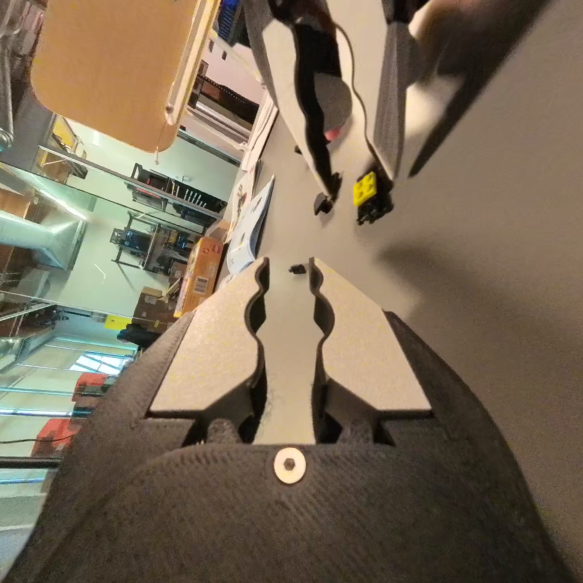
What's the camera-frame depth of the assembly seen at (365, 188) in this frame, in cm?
I'd say 16.1 cm.

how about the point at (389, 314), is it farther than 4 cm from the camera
yes

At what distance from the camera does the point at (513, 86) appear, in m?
Close to 0.110 m.

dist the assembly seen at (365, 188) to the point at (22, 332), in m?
Looks like 7.076 m.

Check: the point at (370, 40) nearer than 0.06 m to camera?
no

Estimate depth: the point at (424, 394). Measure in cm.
Looks like 6.8 cm.

